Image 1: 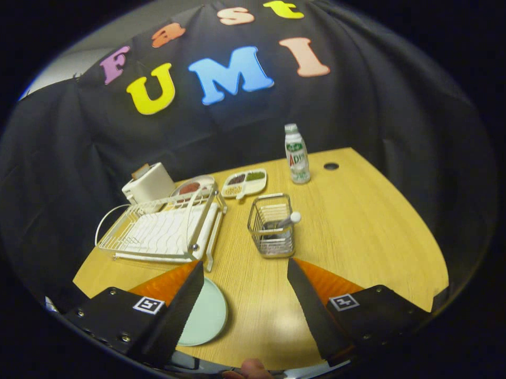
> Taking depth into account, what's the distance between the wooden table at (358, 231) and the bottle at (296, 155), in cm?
28.2
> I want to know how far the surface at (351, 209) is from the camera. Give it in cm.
37.6
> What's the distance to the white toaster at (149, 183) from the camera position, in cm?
58.4
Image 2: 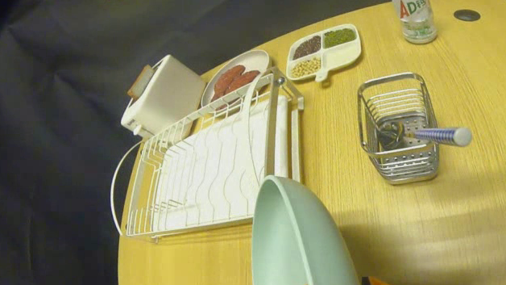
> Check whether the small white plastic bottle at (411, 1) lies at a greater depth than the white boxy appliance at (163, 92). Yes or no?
no
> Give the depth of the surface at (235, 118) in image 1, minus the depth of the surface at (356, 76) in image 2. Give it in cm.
30.7
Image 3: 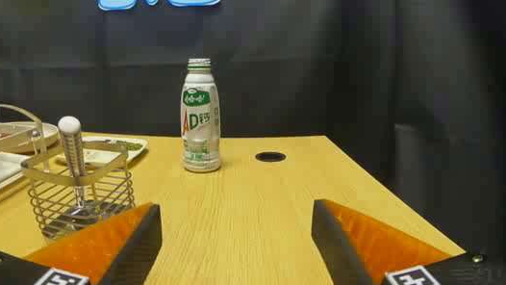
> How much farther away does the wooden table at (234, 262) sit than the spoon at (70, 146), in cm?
8.6
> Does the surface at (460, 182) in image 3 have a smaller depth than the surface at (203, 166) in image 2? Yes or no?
no
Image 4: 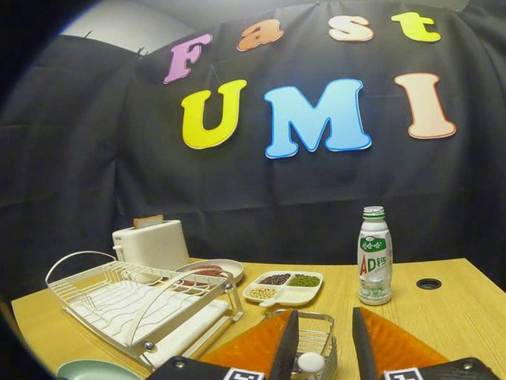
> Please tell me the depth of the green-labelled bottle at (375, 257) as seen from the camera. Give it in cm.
33.4
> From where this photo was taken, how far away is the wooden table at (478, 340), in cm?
14.0
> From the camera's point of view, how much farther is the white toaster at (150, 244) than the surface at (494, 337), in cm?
47.2
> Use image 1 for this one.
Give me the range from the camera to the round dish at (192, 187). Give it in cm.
68.6
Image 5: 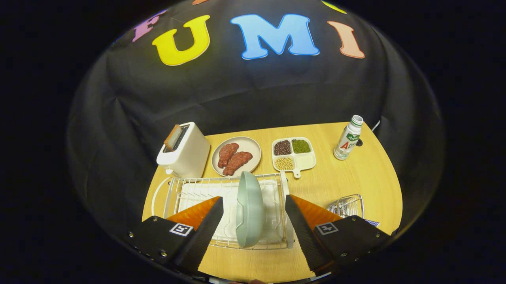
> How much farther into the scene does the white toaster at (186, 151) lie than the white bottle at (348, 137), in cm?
6.2
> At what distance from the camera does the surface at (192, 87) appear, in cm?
48.3
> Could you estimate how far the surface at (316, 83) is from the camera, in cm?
48.9
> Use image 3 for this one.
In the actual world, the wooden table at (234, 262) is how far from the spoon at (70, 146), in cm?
17.3
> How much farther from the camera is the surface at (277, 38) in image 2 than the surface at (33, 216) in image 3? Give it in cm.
39.4
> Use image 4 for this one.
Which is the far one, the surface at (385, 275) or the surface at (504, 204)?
surface at (504, 204)
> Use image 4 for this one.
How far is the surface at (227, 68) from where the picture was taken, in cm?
89.7
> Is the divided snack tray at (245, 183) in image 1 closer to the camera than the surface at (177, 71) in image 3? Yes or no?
yes
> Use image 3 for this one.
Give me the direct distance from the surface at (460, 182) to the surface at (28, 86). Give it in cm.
117.4
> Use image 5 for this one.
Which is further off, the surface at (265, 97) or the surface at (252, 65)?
surface at (265, 97)
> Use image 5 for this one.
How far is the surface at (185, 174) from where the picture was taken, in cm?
38.9
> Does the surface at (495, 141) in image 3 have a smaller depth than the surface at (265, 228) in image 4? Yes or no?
yes
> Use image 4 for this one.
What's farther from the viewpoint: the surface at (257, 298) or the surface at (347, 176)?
surface at (347, 176)
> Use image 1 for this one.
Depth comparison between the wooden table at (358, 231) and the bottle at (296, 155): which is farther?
bottle
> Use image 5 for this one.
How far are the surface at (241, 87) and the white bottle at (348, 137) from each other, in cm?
48.1
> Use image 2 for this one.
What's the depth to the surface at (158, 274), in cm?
47.9
